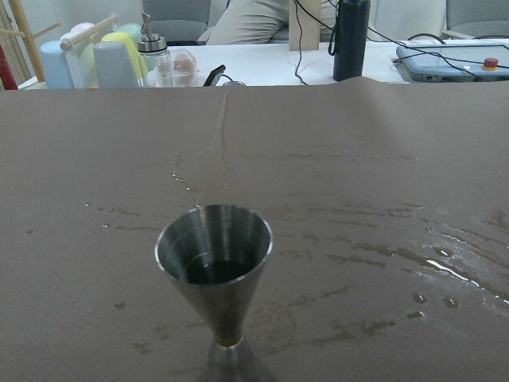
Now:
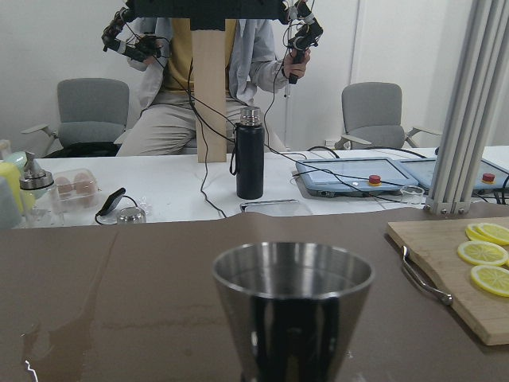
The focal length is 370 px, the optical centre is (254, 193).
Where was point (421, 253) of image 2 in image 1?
out of view
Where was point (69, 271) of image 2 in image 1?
[194, 118]
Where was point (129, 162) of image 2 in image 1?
[220, 50]
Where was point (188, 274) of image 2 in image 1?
[305, 124]
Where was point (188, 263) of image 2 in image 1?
[303, 115]
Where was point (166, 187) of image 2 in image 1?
[260, 71]
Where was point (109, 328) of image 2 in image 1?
[241, 157]
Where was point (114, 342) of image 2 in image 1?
[248, 166]
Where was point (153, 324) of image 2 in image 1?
[280, 156]
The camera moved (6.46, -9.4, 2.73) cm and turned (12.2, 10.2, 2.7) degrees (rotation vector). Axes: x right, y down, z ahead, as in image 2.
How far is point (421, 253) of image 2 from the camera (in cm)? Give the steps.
Match in image 1: out of view, so can't triangulate
Depth by eye: about 50.5 cm
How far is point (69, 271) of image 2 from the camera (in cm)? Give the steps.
Match in image 1: (194, 118)
Lens distortion: small
Corrected for the turn = (194, 118) rotated by (-12.2, -10.2, -2.7) degrees = (124, 201)
Shift in y = 201 - 271 = -70 px
Pixels from centre = 201 - 193 = 8 px
Depth = (focal length * move down - pixels from centre * move ahead) / shift = (370 * (-9.4) - 8 * 2.73) / (-70) = (-3478 - 21.84) / (-70) = -3499.84 / (-70) = 50.0 cm
